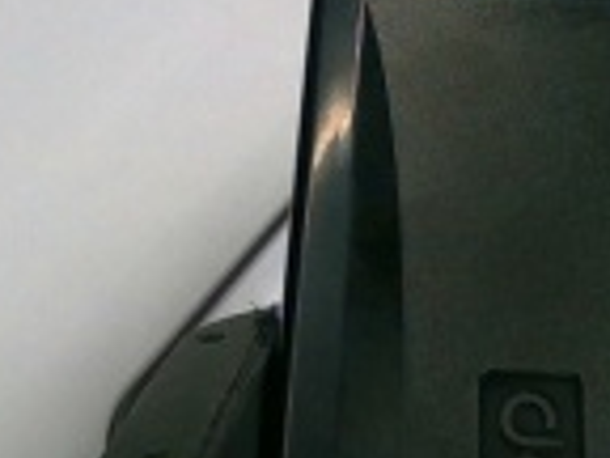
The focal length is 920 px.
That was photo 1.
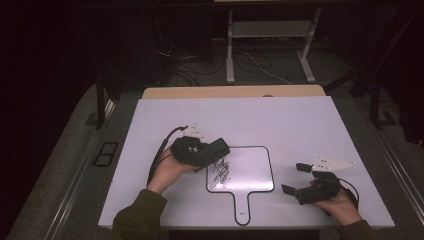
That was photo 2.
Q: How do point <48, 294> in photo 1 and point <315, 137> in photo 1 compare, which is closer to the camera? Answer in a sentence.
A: Point <315, 137> in photo 1 is nearer the lens.
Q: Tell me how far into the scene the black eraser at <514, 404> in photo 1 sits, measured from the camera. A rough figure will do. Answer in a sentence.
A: The depth is 8 centimetres.
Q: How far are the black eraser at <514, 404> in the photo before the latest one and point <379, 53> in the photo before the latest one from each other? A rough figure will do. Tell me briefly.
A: Estimated: 4 centimetres.
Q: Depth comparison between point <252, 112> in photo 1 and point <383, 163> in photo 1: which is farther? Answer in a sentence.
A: The farther one is point <252, 112> in photo 1.
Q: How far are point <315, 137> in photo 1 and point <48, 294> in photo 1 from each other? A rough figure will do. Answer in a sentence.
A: I'd say 12 centimetres.
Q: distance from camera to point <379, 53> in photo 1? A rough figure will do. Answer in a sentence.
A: I'd say 10 centimetres.
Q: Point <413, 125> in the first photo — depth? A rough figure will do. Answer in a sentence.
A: That's 9 centimetres.
